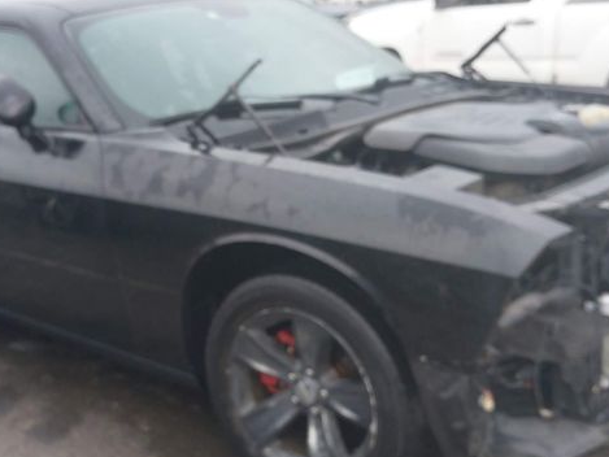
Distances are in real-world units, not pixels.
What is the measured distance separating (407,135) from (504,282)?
957 millimetres

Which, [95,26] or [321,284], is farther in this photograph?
[95,26]

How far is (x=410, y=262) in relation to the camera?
2.61 m

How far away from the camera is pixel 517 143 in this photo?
315 centimetres

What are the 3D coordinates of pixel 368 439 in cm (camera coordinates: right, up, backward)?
(19, -63, -281)

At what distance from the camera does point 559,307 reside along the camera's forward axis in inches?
102

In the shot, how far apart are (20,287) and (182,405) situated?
2.71ft

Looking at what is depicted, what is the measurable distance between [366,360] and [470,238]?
1.60 ft

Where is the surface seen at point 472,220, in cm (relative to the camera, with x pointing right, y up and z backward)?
(44, 2, -255)

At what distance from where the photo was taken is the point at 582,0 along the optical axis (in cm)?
838

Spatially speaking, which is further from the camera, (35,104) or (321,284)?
(35,104)

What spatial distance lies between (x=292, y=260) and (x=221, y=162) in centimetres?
42

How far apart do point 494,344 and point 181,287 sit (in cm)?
112

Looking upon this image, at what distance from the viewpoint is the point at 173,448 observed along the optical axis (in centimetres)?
349

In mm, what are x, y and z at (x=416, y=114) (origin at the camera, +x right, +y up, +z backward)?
(417, 426, -3617)

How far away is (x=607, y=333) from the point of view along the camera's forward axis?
8.90 feet

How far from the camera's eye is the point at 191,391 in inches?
156

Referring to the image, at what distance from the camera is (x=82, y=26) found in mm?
3664

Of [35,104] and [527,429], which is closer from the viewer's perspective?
[527,429]

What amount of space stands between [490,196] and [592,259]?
43 centimetres

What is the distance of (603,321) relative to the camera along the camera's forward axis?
106 inches
